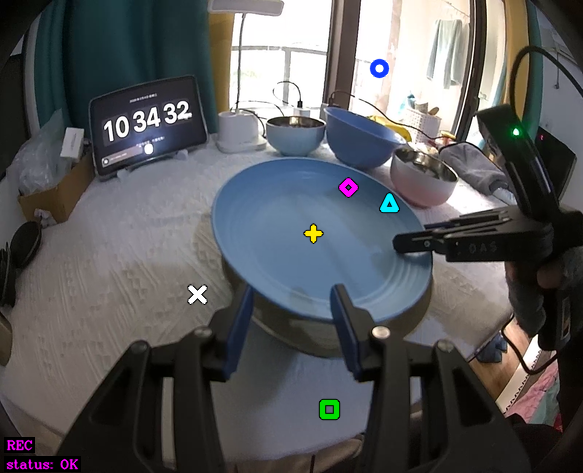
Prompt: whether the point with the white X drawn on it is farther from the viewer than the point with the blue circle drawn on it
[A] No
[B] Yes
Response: [A] No

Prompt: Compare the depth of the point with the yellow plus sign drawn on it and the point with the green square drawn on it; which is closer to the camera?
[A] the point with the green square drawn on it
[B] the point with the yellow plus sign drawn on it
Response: [A] the point with the green square drawn on it

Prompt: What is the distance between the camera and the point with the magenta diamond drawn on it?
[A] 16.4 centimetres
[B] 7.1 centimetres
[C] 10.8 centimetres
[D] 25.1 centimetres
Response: [D] 25.1 centimetres

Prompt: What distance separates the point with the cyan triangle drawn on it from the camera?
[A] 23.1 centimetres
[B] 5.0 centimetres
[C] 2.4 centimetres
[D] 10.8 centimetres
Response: [A] 23.1 centimetres

